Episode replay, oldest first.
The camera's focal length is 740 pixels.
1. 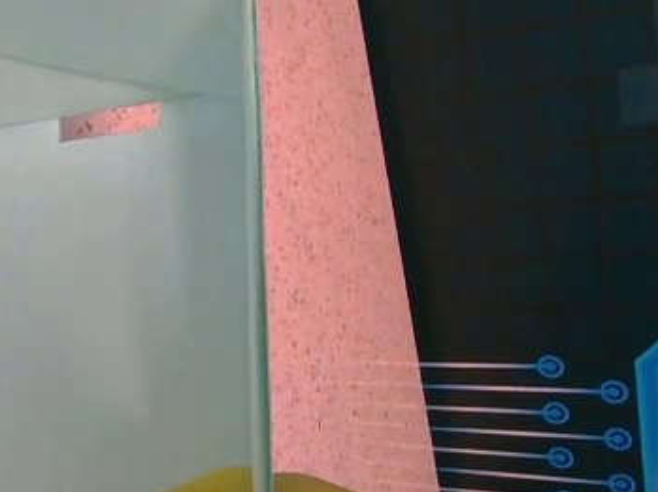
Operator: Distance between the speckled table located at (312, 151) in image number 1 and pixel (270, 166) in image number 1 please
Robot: ~47 mm
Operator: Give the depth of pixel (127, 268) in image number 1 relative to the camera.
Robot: ~135 mm
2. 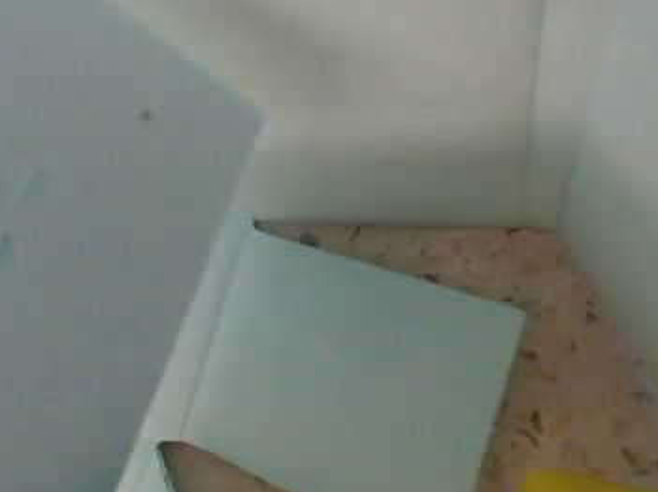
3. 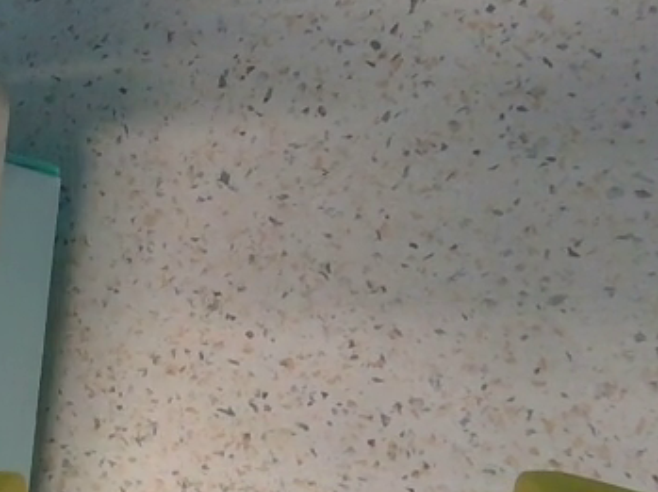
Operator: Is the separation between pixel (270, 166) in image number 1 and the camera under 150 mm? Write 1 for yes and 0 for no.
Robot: 0
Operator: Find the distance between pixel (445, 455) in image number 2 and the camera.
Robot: ~110 mm
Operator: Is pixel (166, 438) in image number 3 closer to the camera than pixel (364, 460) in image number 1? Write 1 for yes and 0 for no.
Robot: 1
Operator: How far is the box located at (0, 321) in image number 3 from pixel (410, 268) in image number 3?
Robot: ~116 mm
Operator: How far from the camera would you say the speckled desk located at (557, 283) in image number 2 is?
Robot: ~109 mm
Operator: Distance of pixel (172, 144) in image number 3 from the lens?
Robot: ~227 mm
